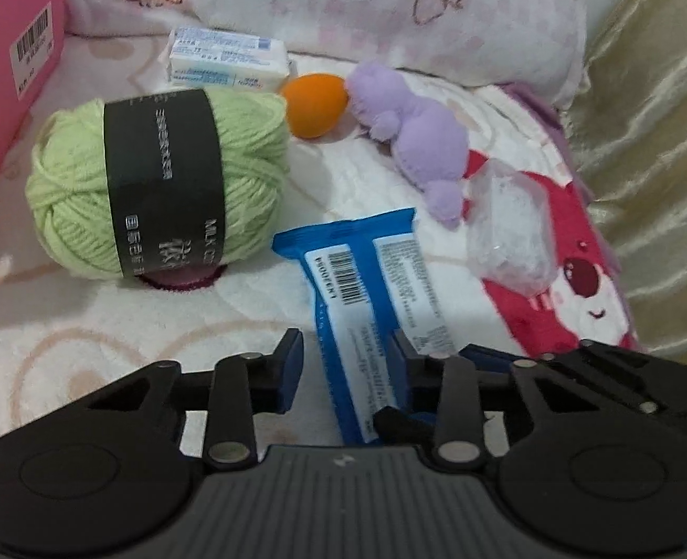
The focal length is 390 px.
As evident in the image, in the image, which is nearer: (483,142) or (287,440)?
(287,440)

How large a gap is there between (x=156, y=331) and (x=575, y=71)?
0.49m

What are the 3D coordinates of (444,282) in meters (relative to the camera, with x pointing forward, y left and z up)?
(0.229, -0.060, -0.002)

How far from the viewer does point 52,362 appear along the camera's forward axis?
129 mm

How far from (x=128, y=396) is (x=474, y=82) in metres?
0.38

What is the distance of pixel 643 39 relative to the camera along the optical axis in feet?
1.46

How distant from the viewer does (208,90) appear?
5.58 inches

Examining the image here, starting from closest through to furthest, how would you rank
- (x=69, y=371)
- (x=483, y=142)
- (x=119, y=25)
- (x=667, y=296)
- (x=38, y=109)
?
1. (x=69, y=371)
2. (x=38, y=109)
3. (x=119, y=25)
4. (x=483, y=142)
5. (x=667, y=296)

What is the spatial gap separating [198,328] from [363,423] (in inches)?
3.23

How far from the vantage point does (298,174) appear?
0.22m

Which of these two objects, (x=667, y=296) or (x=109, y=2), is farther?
(x=667, y=296)

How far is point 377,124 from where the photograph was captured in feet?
0.73

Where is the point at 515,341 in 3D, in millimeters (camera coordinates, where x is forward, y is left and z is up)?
(228, -108, -41)

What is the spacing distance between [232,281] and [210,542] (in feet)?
0.48

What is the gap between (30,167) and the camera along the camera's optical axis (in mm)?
155

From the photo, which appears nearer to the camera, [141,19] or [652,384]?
[652,384]

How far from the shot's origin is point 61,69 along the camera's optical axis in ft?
0.59

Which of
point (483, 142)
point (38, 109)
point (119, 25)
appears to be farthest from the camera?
point (483, 142)

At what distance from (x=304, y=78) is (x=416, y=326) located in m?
0.16

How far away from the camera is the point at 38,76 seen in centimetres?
15.7

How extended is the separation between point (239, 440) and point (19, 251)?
16.0 centimetres

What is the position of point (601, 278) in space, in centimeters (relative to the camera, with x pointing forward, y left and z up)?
(28.9, -22.5, -0.4)

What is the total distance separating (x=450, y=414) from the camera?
73mm
